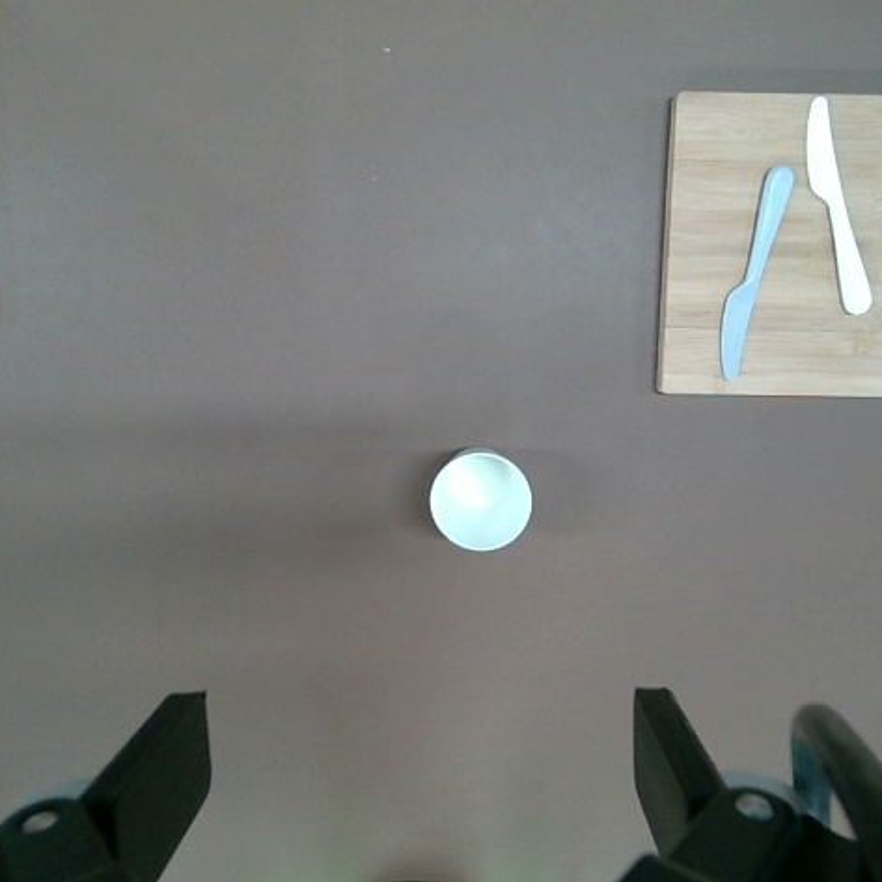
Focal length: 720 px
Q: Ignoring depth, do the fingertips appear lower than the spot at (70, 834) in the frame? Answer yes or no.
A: No
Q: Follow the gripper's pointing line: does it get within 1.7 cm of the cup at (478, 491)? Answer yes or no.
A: No
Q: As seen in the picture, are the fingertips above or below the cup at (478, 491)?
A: Below
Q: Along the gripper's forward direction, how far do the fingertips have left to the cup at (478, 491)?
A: 37.7 cm
